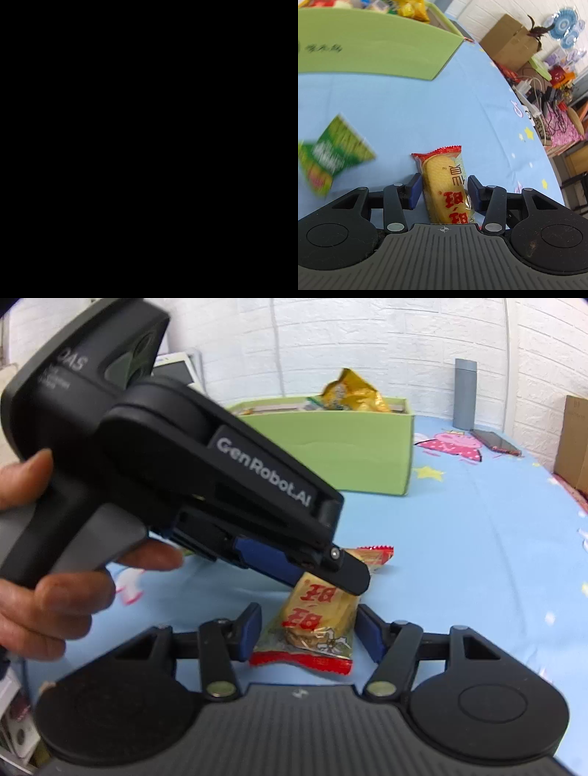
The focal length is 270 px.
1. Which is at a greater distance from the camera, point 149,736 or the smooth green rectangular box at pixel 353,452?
the smooth green rectangular box at pixel 353,452
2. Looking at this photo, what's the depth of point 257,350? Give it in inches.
27 inches
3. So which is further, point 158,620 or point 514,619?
point 158,620
